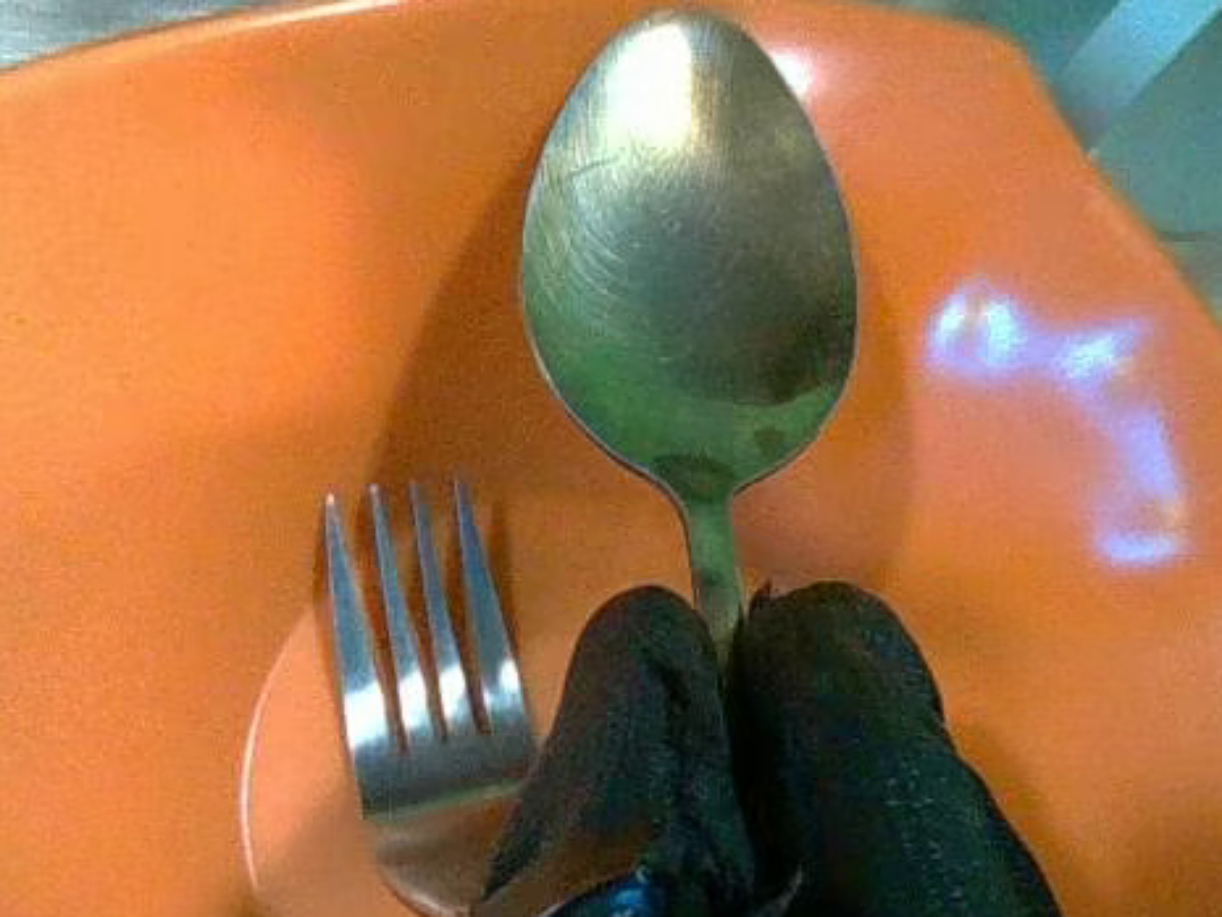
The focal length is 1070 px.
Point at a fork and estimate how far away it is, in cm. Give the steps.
Position in the image: (442, 750)
Edge pixels: (342, 724), (519, 686)
Span in the image = √((519 − 342)² + (724 − 686)²) = 181 px
Real span ≈ 2.4 cm
Depth = focal length × real span / span in the image = 1070 × 2.4 / 181 = 14.2 cm
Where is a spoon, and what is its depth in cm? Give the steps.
Position in the image: (687, 258)
Edge pixels: (570, 411), (846, 243)
Span in the image = √((846 − 570)² + (411 − 243)²) = 323 px
Real span ≈ 3.8 cm
Depth = focal length × real span / span in the image = 1070 × 3.8 / 323 = 12.6 cm
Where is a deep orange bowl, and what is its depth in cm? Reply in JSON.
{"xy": [156, 290], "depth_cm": 12.9}
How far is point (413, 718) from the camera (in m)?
0.14
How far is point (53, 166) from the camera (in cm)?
11.9
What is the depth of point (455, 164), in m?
0.13
